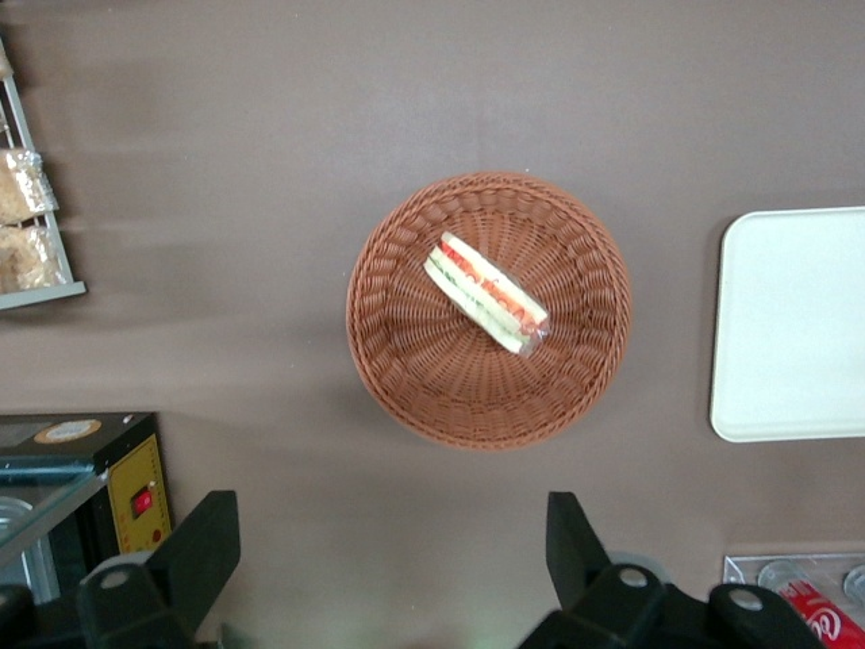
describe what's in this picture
A wrapped sandwich sits in a round brown basket on a grayish surface, with a white tray to the right, packaged food on a rack at upper left, a black and yellow appliance at lower left, a red-labelled bottle at lower right and black gripper fingers at the bottom.
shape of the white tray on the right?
Rectangular with rounded corners
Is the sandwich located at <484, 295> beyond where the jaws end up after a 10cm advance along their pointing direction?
yes
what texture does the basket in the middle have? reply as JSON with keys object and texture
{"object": "basket", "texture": "woven wicker"}
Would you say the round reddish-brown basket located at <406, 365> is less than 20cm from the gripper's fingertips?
no
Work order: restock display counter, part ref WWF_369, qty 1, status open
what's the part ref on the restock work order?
WWF_369
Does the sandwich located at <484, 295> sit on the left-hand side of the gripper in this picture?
no
